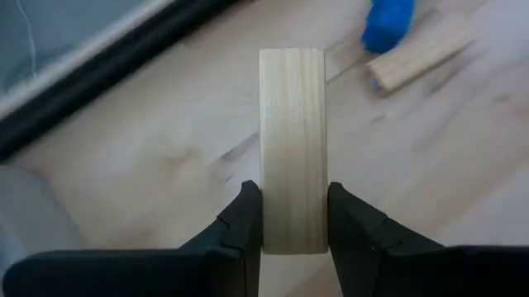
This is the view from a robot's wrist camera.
| the pale tan bar max extent | 7.4 centimeters |
| the pale tan bar measured width | 2.4 centimeters |
| lens-to-pale tan bar distance | 9.7 centimeters |
